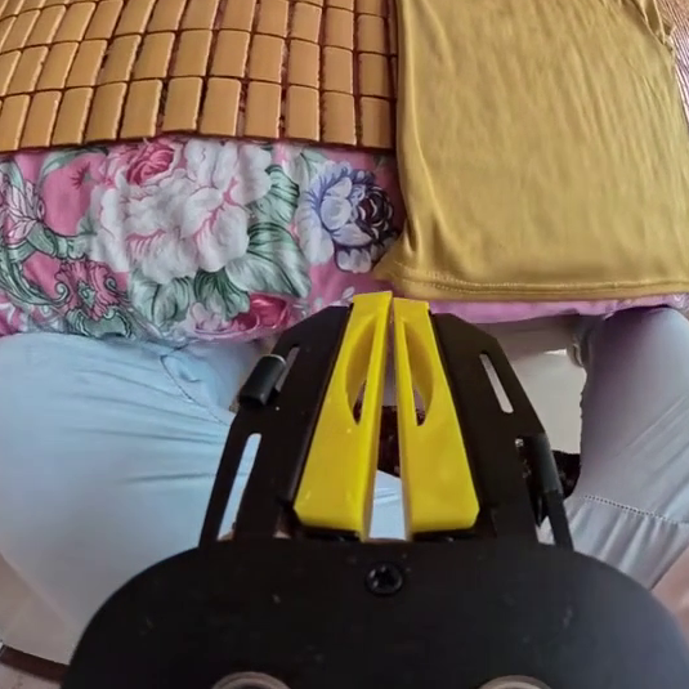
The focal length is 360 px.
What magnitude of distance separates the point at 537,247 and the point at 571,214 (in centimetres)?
5.3

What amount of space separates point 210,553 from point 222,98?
0.719 feet

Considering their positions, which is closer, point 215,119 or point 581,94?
point 215,119

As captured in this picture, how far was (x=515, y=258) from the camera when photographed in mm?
241

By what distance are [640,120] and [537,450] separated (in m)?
0.45

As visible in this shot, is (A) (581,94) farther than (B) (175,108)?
Yes

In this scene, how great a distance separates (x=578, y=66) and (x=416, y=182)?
0.27 m

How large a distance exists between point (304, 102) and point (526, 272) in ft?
0.65

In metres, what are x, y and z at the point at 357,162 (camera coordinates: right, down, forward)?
(0.006, -0.112, 0.207)

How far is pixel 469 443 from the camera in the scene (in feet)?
0.24

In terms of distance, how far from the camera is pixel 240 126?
0.605 ft

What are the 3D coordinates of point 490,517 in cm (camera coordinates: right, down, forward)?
(2.6, 3.4, 6.2)

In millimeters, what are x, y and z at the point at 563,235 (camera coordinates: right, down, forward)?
(177, -86, 251)

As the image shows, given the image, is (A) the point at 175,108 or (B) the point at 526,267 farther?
(B) the point at 526,267

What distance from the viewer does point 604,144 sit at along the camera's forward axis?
256 mm

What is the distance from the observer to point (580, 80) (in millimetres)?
248

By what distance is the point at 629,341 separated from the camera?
370 mm

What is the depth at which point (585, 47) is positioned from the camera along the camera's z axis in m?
0.25

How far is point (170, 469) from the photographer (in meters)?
0.21

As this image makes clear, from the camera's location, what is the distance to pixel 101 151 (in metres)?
0.17

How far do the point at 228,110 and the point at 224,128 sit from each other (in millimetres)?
13
